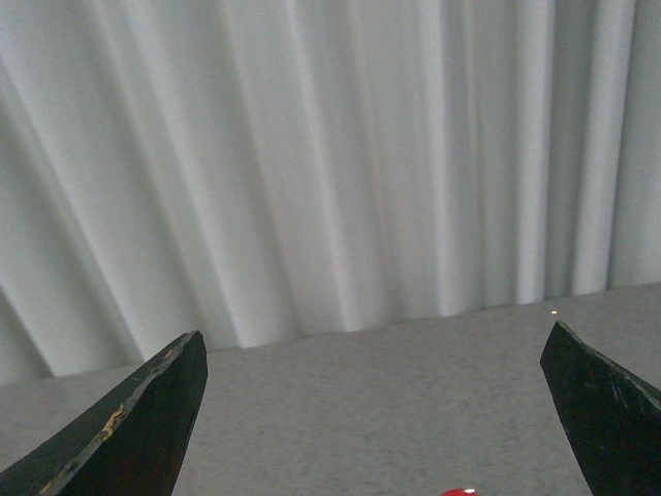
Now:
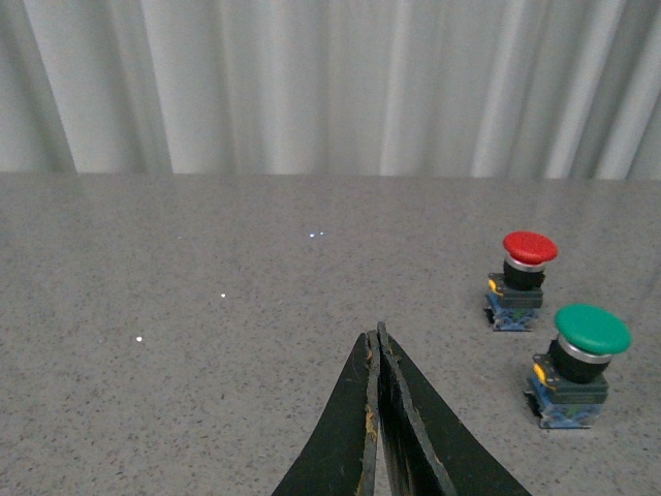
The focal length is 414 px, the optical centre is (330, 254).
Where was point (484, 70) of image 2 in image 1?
[426, 219]
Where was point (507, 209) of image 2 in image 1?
[476, 365]
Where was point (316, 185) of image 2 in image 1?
[282, 357]
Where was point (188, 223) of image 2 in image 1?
hidden
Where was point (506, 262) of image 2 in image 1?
out of view
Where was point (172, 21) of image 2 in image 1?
[114, 237]
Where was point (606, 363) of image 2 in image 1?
out of view
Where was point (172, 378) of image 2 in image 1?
out of view
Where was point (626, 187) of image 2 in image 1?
[606, 302]
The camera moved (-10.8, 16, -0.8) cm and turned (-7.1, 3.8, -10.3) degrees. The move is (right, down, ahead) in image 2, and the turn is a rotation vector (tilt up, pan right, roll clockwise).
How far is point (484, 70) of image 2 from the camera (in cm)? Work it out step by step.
Same point in image 1: (426, 219)
Lens distortion: small
Without the rotation = (426, 219) rotated by (7.1, -3.8, 10.3) degrees = (408, 183)
Parallax in y = 183 - 70 = 113 px
Pixels from centre = 183 - 254 = -71 px
Depth = (focal length * move down - pixels from centre * move ahead) / parallax = (414 * 16 - (-71) * (-0.8)) / 113 = (6624 - 56.8) / 113 = 6567.2 / 113 = 58.1 cm
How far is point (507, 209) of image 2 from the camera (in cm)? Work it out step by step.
Same point in image 1: (476, 365)
Lens distortion: small
Without the rotation = (476, 365) rotated by (7.1, -3.8, 10.3) degrees = (426, 331)
Parallax in y = 331 - 209 = 122 px
Pixels from centre = 331 - 254 = 77 px
Depth = (focal length * move down - pixels from centre * move ahead) / parallax = (414 * 16 - 77 * (-0.8)) / 122 = (6624 - (-61.6)) / 122 = 6685.6 / 122 = 54.8 cm
